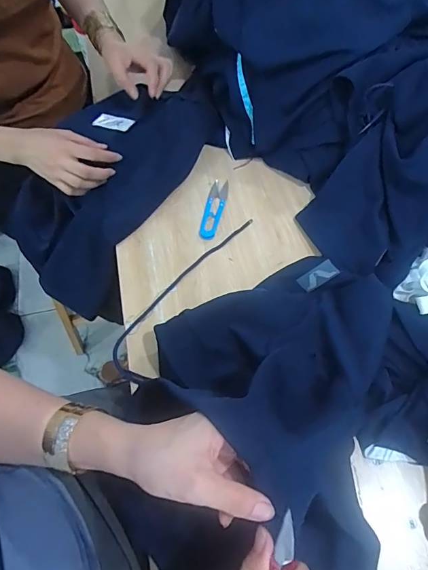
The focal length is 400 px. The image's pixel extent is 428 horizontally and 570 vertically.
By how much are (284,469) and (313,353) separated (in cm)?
20.7

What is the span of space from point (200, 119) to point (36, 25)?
10.77 inches

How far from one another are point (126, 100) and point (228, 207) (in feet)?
0.85

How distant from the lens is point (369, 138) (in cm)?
56.4

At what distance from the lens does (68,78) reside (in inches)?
29.74

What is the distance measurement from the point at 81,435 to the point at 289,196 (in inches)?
18.73

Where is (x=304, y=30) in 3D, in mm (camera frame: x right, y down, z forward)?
(146, -406, 619)

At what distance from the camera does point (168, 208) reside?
641 millimetres

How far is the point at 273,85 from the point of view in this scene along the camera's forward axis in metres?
0.62

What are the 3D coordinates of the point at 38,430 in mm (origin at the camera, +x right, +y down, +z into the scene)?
(-133, 112, 330)

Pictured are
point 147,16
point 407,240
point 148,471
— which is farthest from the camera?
point 147,16

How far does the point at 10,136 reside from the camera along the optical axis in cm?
59.8

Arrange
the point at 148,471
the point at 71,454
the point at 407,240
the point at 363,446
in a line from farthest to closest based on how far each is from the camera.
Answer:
the point at 407,240, the point at 363,446, the point at 71,454, the point at 148,471

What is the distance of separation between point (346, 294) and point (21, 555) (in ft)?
1.41

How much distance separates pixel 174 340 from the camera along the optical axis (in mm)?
499

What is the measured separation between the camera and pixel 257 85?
622 millimetres

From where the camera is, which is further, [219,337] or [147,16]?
[147,16]

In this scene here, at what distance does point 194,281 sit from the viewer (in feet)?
1.92

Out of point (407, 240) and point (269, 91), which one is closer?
point (407, 240)

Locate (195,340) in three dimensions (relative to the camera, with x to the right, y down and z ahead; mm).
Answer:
(-18, 66, 499)

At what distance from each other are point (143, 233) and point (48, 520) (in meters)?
0.37

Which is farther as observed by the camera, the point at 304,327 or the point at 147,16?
the point at 147,16

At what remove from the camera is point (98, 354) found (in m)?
1.34
